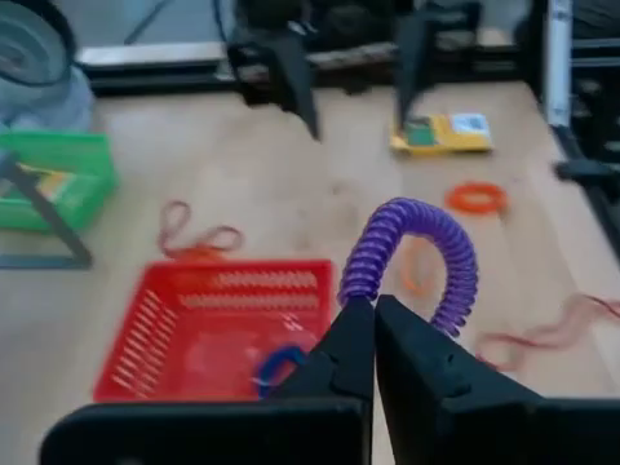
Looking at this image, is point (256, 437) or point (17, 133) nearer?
point (256, 437)

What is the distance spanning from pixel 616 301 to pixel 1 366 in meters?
0.505

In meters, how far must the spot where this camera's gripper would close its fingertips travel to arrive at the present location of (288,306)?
0.248

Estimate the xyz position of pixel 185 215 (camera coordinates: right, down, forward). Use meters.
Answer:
(-0.132, -0.018, 0.454)

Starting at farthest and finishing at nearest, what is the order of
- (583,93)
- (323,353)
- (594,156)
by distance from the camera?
(594,156), (583,93), (323,353)

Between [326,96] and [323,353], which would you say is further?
[326,96]

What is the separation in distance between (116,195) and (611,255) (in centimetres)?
51.0

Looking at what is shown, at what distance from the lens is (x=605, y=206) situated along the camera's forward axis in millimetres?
395

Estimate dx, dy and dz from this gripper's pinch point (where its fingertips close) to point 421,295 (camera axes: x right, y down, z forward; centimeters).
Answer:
(7.9, 3.3, 24.3)

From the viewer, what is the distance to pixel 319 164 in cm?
48.9

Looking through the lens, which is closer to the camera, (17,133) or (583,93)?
(17,133)

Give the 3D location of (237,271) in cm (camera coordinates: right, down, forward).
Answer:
(-5.7, 3.1, 33.2)

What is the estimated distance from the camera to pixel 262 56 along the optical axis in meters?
0.296

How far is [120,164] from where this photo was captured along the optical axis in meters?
0.530

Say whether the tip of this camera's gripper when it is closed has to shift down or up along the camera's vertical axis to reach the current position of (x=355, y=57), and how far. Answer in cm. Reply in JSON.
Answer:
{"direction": "up", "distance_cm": 14.7}

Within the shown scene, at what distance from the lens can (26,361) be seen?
353 mm

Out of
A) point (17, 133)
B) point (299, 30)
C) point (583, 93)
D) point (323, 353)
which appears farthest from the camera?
point (583, 93)

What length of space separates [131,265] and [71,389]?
0.401 ft

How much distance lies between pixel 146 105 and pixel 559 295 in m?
0.582

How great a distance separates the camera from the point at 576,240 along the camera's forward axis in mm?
371

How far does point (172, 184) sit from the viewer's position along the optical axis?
1.619ft

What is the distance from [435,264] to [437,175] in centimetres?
12.6

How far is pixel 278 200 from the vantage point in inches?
17.89

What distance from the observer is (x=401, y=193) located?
1.447 feet

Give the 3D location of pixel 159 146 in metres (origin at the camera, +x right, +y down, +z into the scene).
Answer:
(-0.192, -0.110, 0.548)

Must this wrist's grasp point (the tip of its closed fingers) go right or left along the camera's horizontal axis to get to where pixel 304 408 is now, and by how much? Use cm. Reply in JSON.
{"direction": "left", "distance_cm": 1.7}

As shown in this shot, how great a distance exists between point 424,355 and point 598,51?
2.216ft
